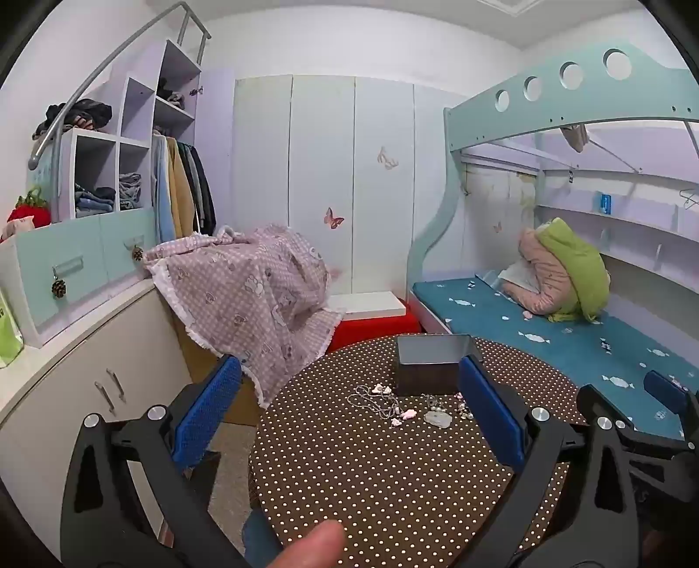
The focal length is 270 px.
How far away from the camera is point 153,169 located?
2.888 feet

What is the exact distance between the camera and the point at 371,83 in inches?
54.37

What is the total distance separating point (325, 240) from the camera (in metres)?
1.656

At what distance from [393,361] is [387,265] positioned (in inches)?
50.52

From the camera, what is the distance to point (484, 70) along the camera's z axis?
4.599 ft

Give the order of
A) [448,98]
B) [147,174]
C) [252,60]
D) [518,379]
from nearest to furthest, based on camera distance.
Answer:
[518,379], [147,174], [252,60], [448,98]

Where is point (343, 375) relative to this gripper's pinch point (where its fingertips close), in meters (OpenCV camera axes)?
(-0.012, 0.137, 0.342)

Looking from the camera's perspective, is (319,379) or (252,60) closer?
(319,379)

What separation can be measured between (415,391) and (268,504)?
0.285 meters

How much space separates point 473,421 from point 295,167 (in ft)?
5.105

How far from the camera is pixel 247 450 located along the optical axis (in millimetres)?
972

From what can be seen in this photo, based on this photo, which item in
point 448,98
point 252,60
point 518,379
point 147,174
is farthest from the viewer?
point 448,98

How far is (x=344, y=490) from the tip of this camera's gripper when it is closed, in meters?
0.239

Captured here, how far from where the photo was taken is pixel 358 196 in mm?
1602

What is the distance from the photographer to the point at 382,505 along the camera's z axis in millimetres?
220

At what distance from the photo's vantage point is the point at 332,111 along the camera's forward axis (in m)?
1.415

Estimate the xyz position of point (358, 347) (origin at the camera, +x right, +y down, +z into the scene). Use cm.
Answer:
(1.9, 14.1, 56.7)

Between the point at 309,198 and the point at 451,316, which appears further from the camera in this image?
the point at 309,198

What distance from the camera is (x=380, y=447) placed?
310 millimetres

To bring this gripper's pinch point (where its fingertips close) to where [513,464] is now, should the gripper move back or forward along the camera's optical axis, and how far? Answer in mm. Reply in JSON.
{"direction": "back", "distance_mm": 77}

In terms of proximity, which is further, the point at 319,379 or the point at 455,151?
the point at 455,151

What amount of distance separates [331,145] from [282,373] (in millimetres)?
1299

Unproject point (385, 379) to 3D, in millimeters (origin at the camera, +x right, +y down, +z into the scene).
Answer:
(63, 175, 455)

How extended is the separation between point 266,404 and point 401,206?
1.370 meters

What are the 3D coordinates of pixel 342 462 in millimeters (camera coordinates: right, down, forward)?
(-9, 230, 285)

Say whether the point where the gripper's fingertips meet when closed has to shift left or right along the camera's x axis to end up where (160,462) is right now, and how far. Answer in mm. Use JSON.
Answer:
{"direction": "left", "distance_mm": 48}

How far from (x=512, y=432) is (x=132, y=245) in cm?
114.6
